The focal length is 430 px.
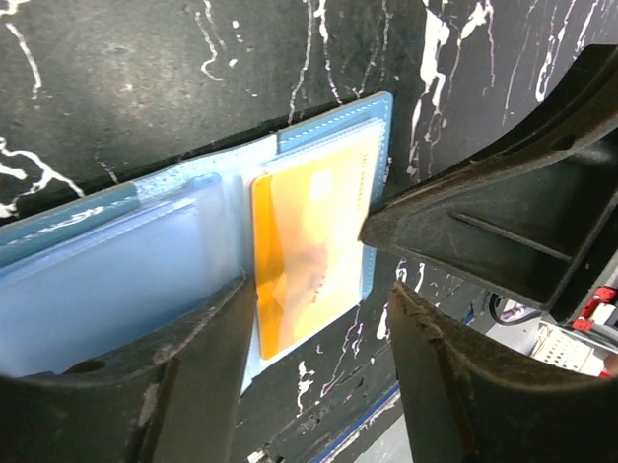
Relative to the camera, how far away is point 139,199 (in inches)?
4.27

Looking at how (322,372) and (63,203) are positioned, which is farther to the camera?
(322,372)

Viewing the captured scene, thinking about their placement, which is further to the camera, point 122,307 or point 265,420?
point 265,420

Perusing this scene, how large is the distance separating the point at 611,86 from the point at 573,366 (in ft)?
2.766

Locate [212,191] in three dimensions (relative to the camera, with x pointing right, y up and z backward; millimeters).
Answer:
(-27, 11, -123)

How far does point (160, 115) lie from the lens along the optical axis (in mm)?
105

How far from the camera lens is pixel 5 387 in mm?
42

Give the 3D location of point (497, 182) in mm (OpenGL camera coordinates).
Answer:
(71, 18, -159)

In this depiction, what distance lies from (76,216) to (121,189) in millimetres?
12

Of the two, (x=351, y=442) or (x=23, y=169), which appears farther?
(x=351, y=442)

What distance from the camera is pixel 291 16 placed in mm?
118

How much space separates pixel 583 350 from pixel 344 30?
0.928m

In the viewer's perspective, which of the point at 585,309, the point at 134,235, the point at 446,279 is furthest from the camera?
the point at 446,279

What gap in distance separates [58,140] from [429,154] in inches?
6.28

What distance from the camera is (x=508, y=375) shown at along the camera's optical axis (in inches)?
2.57

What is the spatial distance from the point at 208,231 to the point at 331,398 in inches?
6.56

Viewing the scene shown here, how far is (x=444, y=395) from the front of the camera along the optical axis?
0.257 ft

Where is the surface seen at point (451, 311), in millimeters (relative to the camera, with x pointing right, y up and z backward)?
(118, -66, -346)

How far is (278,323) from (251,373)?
27 mm

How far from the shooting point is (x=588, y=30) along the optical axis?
0.926 feet

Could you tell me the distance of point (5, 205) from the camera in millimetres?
90

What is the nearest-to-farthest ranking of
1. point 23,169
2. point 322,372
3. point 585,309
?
point 23,169
point 585,309
point 322,372

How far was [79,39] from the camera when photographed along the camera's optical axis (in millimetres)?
86
